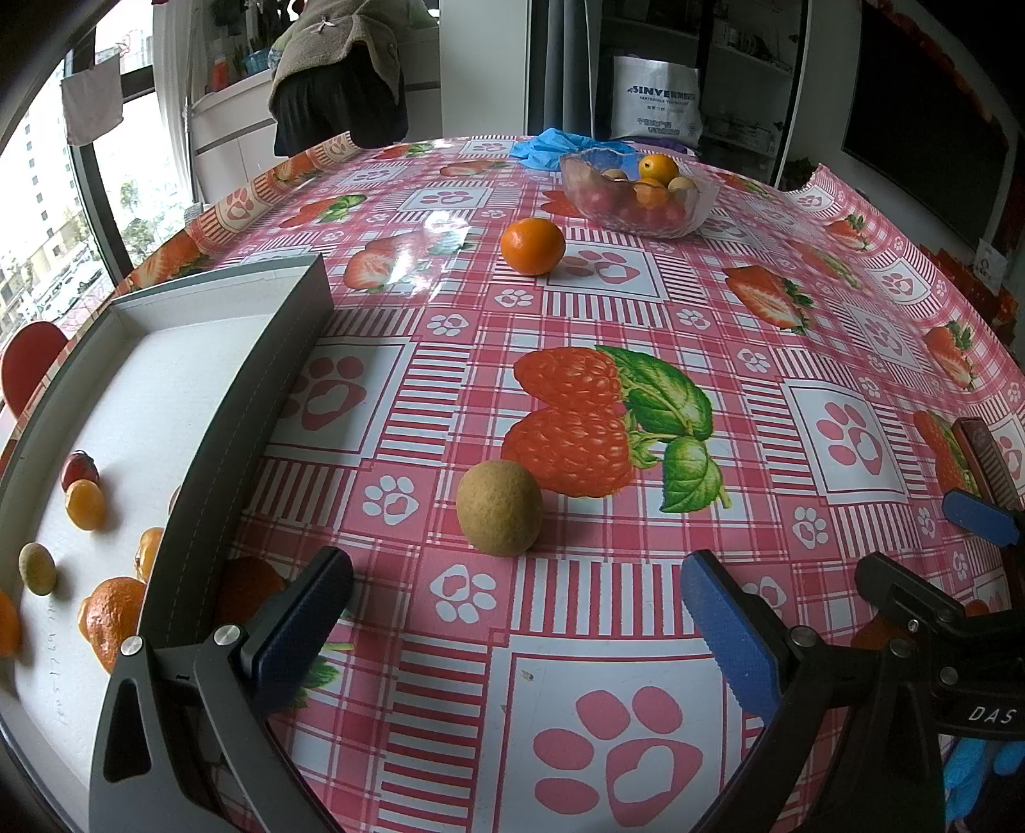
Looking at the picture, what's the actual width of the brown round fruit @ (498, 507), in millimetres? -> 24 millimetres
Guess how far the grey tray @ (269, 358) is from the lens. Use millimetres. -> 134 millimetres
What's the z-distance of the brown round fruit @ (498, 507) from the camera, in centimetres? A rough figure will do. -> 10 centimetres
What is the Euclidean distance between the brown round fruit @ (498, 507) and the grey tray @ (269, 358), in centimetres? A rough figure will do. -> 11 centimetres
